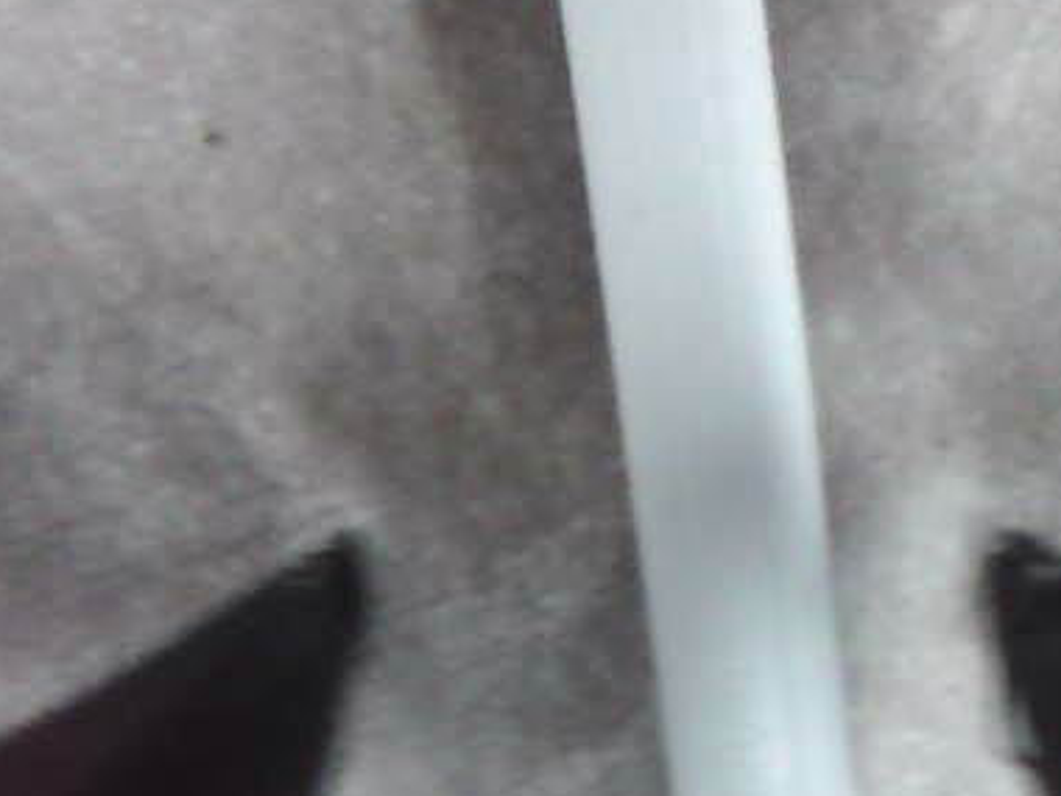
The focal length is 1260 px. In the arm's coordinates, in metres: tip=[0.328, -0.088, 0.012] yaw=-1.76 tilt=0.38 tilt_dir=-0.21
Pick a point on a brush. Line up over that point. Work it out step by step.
Brush: at (699, 378)
Where the gripper would land: (676, 579)
Offset right in the image ≈ 0.002 m
Offset up in the image ≈ 0.022 m
Image right, in the arm's axes = (cos(yaw), sin(yaw)) = (cos(-1.76), sin(-1.76)) = (-0.188, -0.982)
Image up, in the arm's axes = (-sin(yaw), cos(yaw)) = (0.982, -0.188)
Move = offset right × image right + offset up × image up = 0.002 × (-0.188, -0.982) + 0.022 × (0.982, -0.188) = (0.021, -0.006) m
Goal = tip + move = (0.328, -0.088) + (0.021, -0.006) = (0.349, -0.094) m
Length of the move = √(0.021² + (-0.006)²) = 0.022 m
Lined up to begin with (within 0.02 m)? 0.022 ≥ 0.02, so no
